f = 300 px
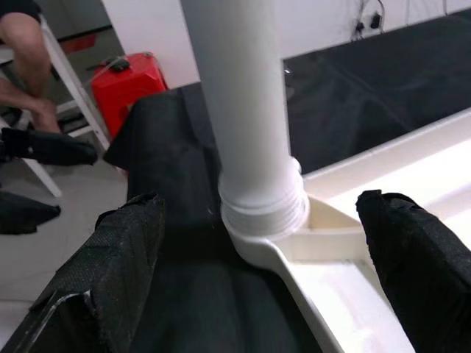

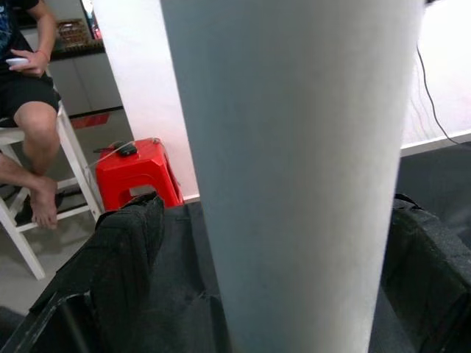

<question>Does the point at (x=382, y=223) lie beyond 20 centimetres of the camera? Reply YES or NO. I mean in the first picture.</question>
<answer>NO.</answer>
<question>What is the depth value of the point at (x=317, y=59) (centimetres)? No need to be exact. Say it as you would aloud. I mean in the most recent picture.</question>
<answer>Four centimetres.</answer>
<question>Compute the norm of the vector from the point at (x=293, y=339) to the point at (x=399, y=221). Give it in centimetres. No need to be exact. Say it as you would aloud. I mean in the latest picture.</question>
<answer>Four centimetres.</answer>
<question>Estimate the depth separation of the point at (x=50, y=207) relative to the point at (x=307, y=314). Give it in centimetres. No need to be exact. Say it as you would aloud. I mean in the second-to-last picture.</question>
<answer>Five centimetres.</answer>
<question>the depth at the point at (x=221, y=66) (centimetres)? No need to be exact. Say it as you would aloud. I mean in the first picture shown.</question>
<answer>Fifteen centimetres.</answer>
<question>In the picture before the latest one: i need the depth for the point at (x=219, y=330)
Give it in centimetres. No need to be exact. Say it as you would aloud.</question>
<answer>Twenty centimetres.</answer>
